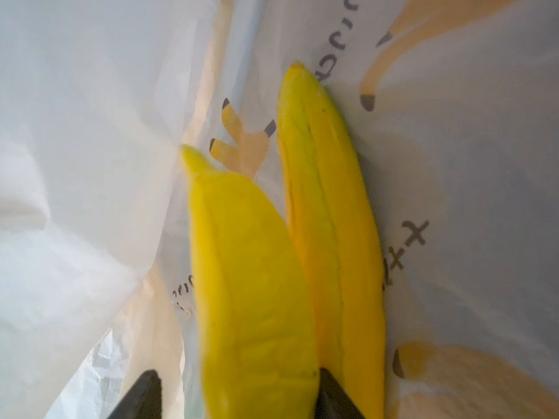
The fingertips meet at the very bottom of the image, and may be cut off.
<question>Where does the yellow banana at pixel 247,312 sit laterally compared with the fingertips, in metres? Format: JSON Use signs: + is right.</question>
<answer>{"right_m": 0.002}</answer>
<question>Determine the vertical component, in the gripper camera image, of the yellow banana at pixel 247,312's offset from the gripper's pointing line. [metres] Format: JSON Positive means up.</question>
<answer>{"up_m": 0.035}</answer>
